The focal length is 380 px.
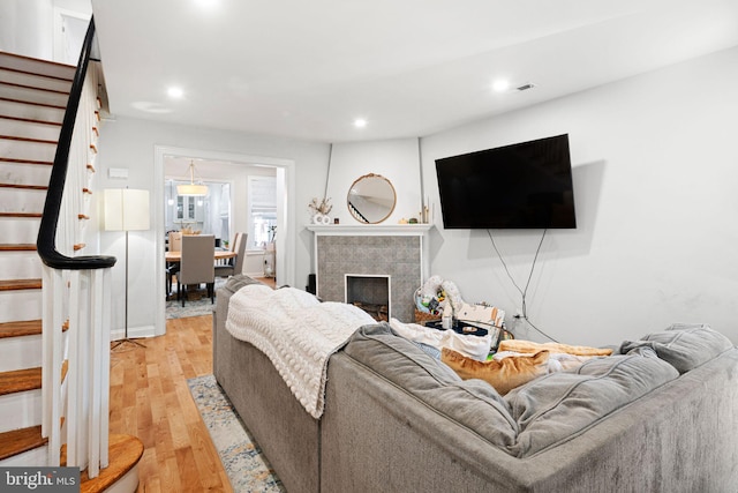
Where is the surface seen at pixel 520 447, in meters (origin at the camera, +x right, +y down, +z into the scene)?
(0.30, 0.40, 0.76)

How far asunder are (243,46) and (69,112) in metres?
1.11

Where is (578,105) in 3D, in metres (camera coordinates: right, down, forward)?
(1.85, -1.24, 3.39)

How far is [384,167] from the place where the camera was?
5098 millimetres

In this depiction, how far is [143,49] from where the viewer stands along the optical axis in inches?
101

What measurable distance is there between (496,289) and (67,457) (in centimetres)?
368

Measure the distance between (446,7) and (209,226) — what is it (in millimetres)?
8841

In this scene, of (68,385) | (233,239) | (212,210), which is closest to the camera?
(68,385)

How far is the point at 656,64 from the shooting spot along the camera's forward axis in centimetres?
281

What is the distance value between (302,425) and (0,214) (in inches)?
85.9

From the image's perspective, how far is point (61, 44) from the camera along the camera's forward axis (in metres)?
4.99

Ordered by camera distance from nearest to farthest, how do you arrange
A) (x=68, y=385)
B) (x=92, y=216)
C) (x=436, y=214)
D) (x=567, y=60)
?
1. (x=68, y=385)
2. (x=567, y=60)
3. (x=92, y=216)
4. (x=436, y=214)

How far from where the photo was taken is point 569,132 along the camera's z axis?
347 cm

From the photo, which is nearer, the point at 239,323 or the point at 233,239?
the point at 239,323

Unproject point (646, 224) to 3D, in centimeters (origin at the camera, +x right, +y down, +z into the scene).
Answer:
(215, -17, 296)

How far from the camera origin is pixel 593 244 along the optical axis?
3.29 meters

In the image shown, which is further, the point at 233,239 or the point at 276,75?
the point at 233,239

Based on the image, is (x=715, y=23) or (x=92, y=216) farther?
(x=92, y=216)

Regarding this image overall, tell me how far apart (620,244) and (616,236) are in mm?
75

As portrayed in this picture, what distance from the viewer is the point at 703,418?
122cm

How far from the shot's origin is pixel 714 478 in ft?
4.39

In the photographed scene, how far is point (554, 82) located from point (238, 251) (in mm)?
5335

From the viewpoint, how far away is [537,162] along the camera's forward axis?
11.2 ft
